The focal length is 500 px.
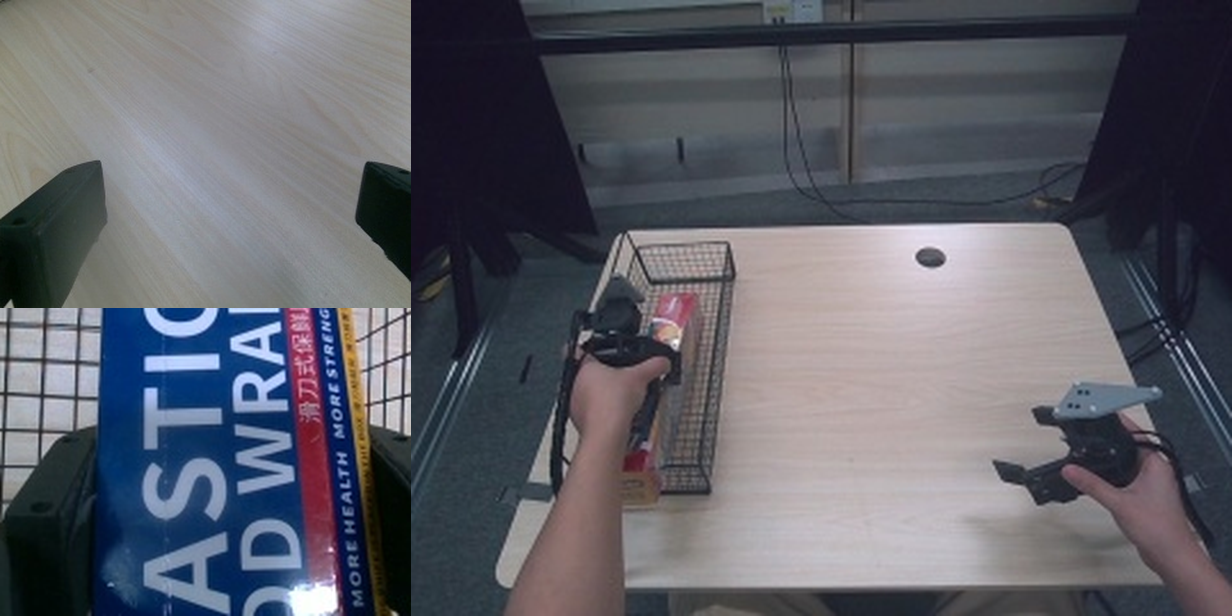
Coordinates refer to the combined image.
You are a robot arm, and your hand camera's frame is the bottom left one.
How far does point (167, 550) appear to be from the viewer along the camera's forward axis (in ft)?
0.241

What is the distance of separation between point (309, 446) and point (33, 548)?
43mm

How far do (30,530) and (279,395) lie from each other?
42 mm

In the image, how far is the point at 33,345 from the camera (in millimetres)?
179

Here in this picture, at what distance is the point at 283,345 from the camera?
0.081 meters

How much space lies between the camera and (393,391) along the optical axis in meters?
0.199

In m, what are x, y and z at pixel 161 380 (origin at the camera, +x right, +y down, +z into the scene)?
(-0.007, -0.013, 0.079)

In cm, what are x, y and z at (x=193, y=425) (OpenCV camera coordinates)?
(-0.2, -0.6, 7.7)

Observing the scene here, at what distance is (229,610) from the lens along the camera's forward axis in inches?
2.81

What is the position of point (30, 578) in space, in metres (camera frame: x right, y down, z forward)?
(-0.024, 0.016, 0.068)

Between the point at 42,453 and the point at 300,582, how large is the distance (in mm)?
133

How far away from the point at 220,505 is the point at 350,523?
0.020 m

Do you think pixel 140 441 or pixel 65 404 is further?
pixel 65 404

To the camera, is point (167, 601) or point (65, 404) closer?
point (167, 601)

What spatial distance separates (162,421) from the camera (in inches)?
3.06

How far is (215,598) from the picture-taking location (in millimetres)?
72

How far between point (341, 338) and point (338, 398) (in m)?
0.011

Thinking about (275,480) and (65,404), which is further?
(65,404)

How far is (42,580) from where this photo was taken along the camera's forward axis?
68 mm

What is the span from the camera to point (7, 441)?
17.9 centimetres

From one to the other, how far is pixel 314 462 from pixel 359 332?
0.139 m
